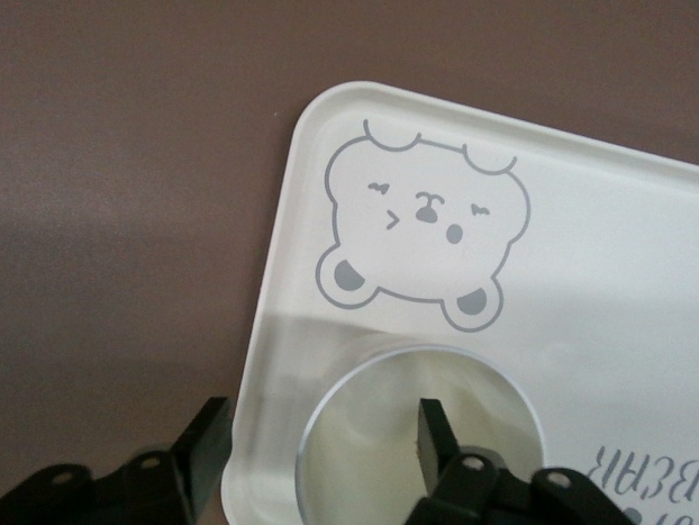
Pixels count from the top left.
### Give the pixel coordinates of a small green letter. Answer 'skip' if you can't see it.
skip

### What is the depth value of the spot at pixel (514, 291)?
0.217 m

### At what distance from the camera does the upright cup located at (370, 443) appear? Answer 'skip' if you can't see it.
0.205 m

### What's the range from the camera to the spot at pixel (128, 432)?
0.201 m

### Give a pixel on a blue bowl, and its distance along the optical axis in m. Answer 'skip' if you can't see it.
skip

